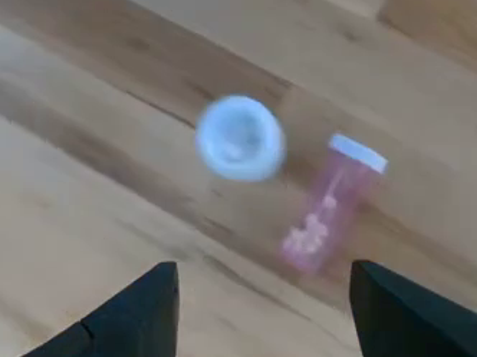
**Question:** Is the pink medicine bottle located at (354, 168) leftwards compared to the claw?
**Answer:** No.

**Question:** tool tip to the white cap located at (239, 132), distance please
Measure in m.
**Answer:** About 0.079 meters.

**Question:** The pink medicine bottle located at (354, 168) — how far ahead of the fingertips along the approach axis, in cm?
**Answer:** About 12.4 centimeters, forward only.

